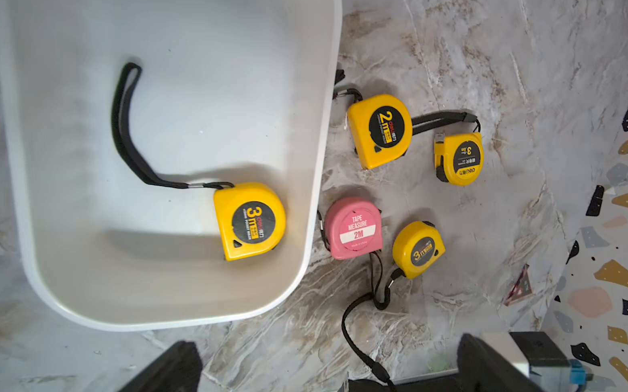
**what depth is the surface at (27, 377) at
Reply in plain English.**
The depth is 22.9 cm.

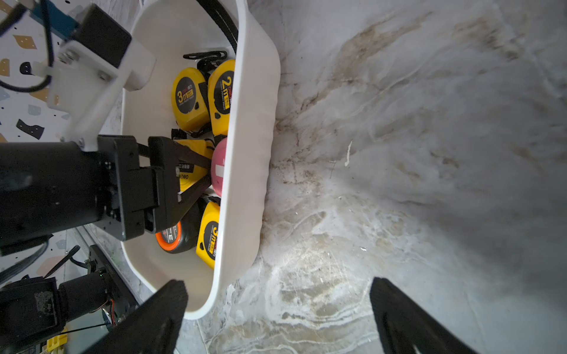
**what depth is the surface at (448, 61) at
Reply in plain English.**
The depth is 12.0 cm.

